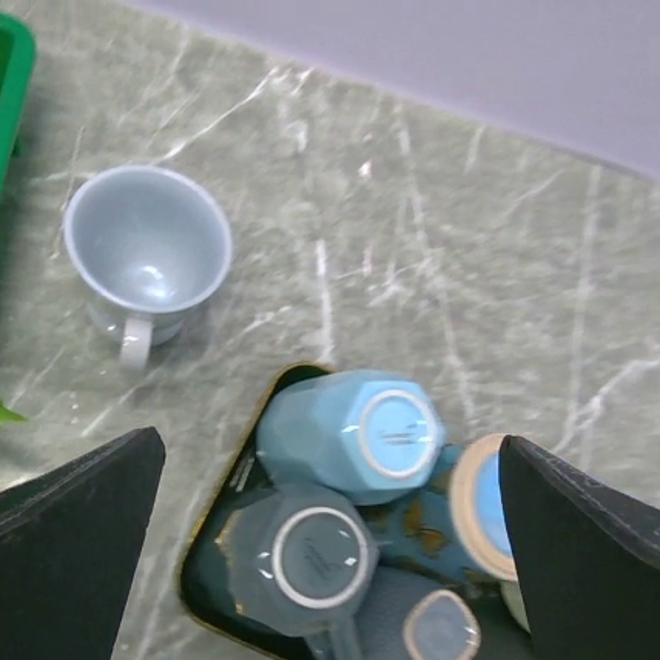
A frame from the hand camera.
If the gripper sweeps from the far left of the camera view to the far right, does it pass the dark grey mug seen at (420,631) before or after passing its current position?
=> after
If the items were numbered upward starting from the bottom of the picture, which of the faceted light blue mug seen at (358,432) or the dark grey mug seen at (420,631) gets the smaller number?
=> the dark grey mug
